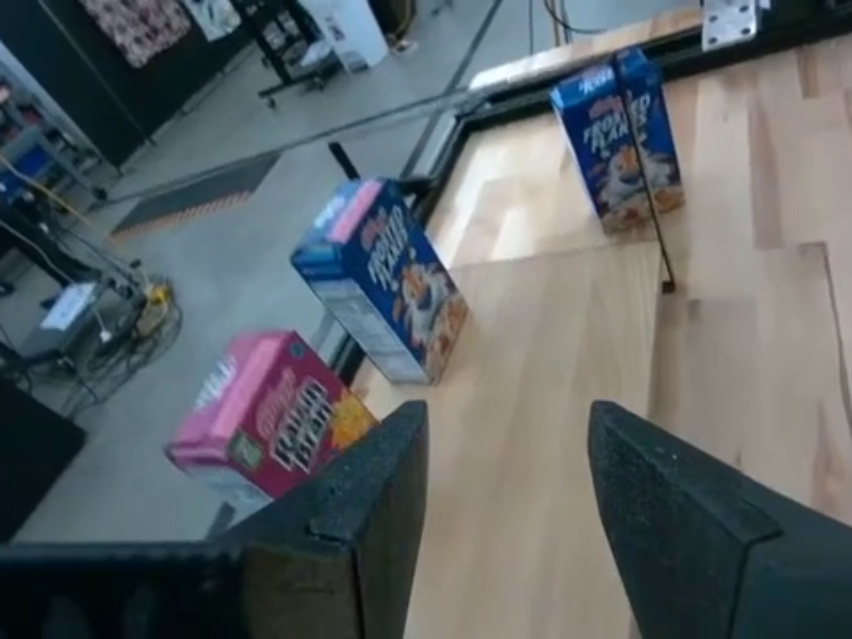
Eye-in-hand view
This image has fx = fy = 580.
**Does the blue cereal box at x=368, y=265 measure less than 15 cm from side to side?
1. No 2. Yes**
2. Yes

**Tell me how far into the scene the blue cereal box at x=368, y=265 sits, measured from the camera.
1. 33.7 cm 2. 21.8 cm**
1. 33.7 cm

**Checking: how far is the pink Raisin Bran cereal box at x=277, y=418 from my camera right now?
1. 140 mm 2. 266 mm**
2. 266 mm

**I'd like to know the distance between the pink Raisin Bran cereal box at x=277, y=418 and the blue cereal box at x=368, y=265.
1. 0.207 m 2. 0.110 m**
2. 0.110 m

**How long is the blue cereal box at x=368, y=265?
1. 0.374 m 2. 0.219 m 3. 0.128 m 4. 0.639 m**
3. 0.128 m

